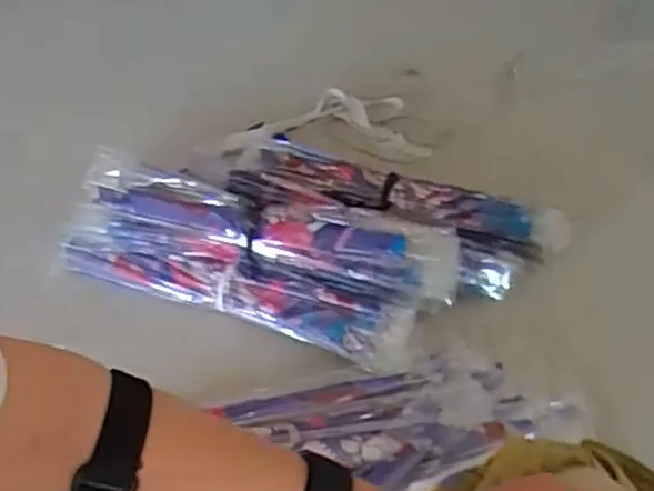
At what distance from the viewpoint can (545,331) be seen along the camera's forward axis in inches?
49.03

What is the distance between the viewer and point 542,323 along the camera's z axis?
125.2 centimetres

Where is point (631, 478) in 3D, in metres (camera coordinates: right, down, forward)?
(0.320, 0.245, 0.768)

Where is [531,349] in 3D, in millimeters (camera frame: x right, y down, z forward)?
(346, 176, 1236)

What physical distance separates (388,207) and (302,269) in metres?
0.303

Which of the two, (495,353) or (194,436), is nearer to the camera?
(194,436)

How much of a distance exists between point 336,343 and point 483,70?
38.33 inches

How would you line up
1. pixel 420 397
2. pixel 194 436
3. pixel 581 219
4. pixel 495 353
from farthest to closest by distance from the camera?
pixel 581 219 → pixel 495 353 → pixel 420 397 → pixel 194 436

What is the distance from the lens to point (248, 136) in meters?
1.640

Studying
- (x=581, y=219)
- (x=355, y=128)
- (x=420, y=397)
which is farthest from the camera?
(x=355, y=128)

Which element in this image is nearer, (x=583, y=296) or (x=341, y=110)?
(x=583, y=296)

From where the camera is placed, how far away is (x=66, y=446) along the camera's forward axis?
1.031 ft

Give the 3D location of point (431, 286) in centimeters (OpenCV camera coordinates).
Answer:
(17.5, 6.8, 122.5)

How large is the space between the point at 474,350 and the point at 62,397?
3.258 feet

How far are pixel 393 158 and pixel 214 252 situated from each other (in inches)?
22.82

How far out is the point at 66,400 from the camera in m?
0.322

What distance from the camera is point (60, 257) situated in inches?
53.37

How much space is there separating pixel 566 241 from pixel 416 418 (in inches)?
20.52

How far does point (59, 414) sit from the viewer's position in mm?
319

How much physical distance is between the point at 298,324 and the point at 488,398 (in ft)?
1.070

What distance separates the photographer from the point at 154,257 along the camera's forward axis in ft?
4.267

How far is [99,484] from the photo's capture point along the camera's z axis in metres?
0.323

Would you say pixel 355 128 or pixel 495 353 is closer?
pixel 495 353
